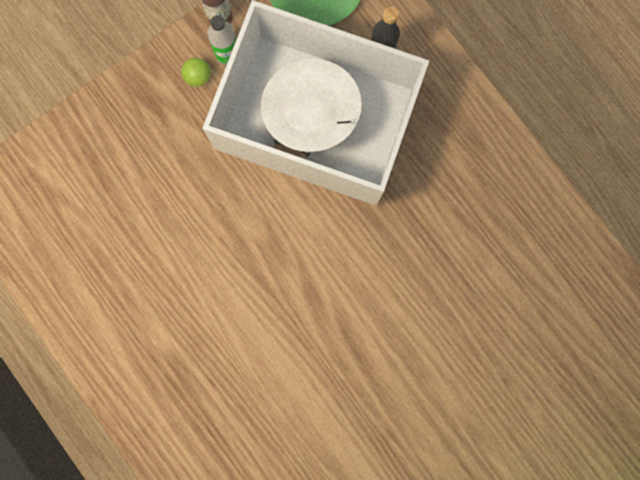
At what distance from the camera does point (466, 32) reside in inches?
97.29

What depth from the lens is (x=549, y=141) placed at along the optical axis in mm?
2425

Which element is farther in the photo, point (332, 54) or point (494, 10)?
point (494, 10)

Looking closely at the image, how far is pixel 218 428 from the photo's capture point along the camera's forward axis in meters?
1.545

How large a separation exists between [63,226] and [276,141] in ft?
1.737

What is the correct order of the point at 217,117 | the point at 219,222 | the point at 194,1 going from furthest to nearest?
the point at 194,1 → the point at 219,222 → the point at 217,117

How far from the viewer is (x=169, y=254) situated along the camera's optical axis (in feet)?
5.221

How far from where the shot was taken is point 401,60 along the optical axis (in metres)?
1.498

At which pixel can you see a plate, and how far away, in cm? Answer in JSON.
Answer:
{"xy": [310, 105], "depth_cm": 153.7}

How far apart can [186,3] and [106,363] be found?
1.447 meters

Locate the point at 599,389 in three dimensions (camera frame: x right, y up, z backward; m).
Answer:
(0.628, -0.336, -1.562)

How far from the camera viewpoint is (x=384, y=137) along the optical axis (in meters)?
1.625

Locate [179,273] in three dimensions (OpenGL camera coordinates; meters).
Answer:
(-0.321, -0.076, -1.586)

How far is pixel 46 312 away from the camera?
5.161ft

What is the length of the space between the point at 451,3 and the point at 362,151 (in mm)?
1136

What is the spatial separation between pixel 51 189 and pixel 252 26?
59.5 cm

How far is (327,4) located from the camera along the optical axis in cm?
166.3

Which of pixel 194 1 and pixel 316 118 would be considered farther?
pixel 194 1
